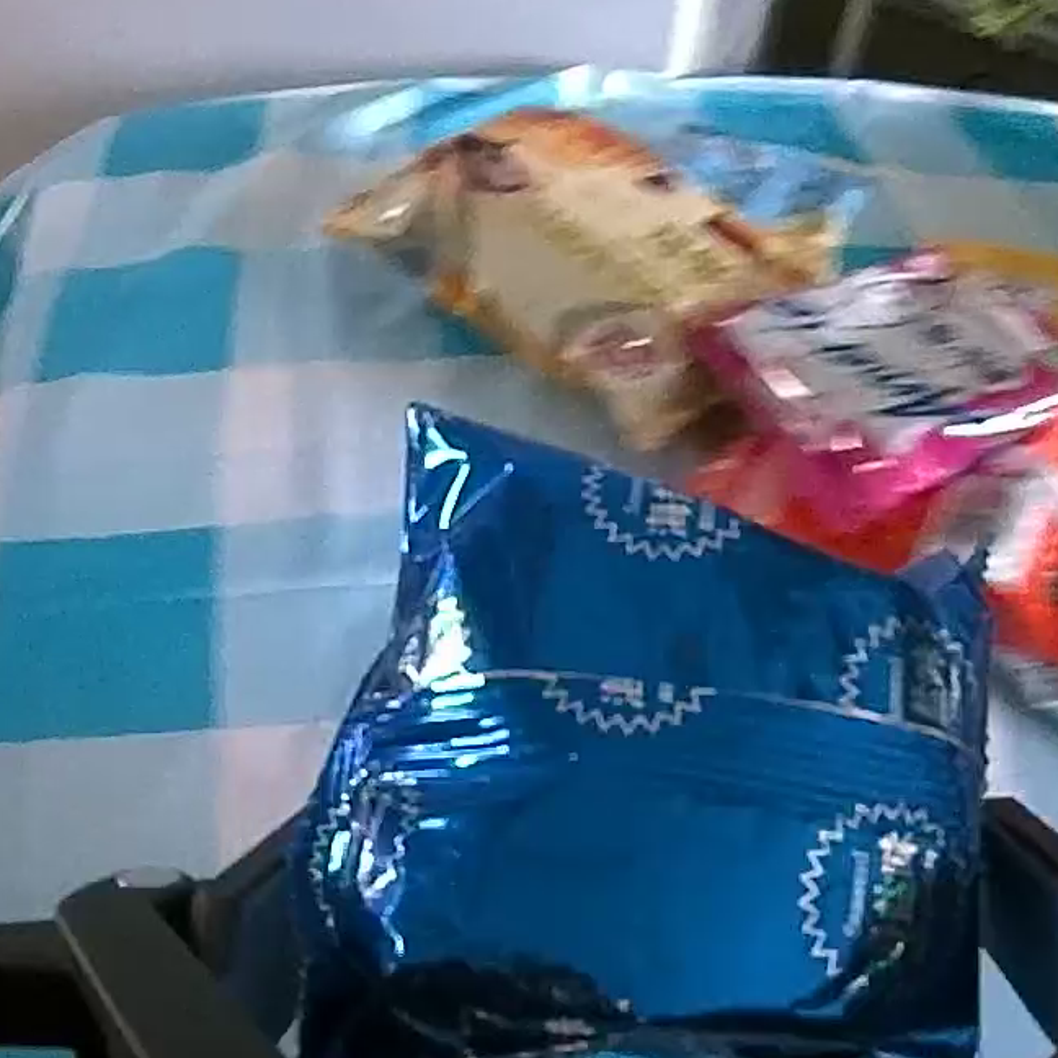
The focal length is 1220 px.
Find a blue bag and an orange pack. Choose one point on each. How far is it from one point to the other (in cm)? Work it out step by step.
Blue bag: at (645, 738), depth ≈ 11.3 cm
Orange pack: at (1044, 544), depth ≈ 24.3 cm
Offset across the image ≈ 8.0 cm
Depth offset = 24.3 − 11.3 = 13.0 cm
Distance = √(offset across the image² + depth offset²) = √(8.0² + 13.0²) = 15.3 cm
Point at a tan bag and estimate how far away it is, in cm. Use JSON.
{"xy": [570, 247], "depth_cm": 28.7}
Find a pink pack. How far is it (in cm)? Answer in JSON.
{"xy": [897, 379], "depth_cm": 25.8}
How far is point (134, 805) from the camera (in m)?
0.22
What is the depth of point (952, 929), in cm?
11.1
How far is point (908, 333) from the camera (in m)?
0.27
